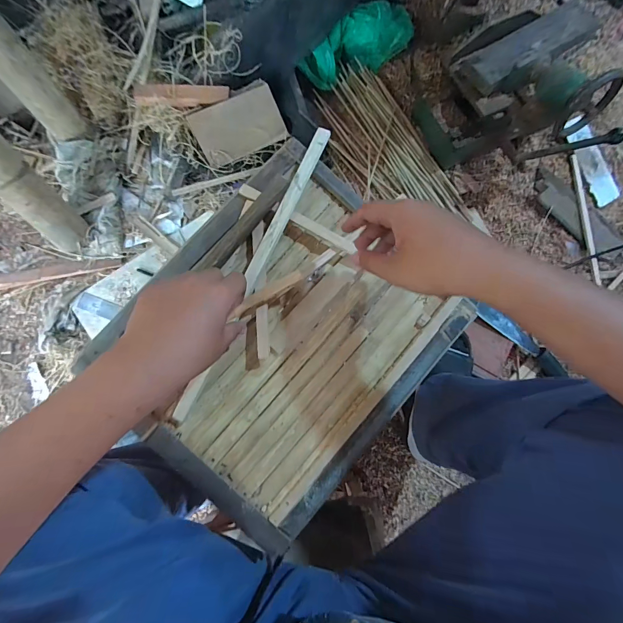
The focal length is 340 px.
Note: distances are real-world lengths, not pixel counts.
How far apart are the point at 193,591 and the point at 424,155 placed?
884 millimetres

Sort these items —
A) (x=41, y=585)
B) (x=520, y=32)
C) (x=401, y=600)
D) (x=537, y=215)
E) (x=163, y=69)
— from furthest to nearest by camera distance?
(x=537, y=215)
(x=163, y=69)
(x=520, y=32)
(x=401, y=600)
(x=41, y=585)

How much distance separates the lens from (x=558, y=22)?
2.148 ft

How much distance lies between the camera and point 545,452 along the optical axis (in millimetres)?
329

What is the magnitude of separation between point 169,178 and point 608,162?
3.623 feet

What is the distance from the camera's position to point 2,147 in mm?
590

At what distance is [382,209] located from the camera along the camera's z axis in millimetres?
303

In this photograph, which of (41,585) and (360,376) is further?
(360,376)

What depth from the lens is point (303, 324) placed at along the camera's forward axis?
0.424 meters

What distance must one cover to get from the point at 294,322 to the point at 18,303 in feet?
2.454

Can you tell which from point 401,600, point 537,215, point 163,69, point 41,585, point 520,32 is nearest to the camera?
point 41,585

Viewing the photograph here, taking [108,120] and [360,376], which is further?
[108,120]

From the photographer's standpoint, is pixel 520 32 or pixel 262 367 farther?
pixel 520 32

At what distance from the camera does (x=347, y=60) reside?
0.813m

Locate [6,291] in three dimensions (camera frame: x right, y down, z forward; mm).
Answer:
(-708, -47, 772)

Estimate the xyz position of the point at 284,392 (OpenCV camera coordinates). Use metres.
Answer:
(-0.034, 0.101, 0.422)

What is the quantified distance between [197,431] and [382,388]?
233 mm

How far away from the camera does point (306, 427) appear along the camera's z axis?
419 mm

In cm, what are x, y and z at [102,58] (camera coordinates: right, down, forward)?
(-45.9, -55.4, 72.3)

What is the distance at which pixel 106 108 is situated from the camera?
0.795m

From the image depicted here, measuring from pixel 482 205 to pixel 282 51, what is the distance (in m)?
0.586

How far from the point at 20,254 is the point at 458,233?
0.980 meters

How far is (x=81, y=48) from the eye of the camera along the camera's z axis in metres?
0.693
